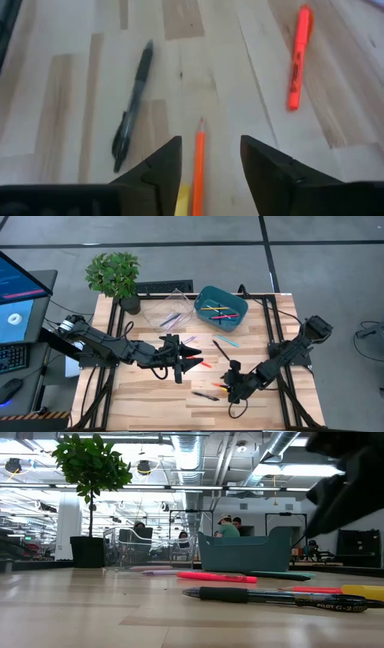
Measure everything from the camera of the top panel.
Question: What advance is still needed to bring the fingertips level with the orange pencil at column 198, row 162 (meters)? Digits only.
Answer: 0.046

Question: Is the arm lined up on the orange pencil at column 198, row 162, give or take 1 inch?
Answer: no

